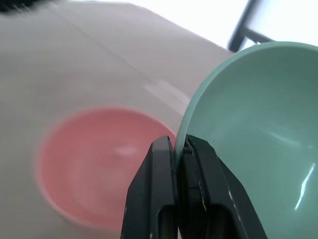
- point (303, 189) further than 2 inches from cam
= Yes
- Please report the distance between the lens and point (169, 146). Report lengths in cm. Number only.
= 7.9
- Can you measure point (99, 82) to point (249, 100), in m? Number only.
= 0.277
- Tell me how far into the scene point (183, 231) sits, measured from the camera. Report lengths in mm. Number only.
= 66
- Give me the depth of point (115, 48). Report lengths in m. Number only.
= 0.457
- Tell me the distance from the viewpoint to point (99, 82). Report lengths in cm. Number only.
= 34.6
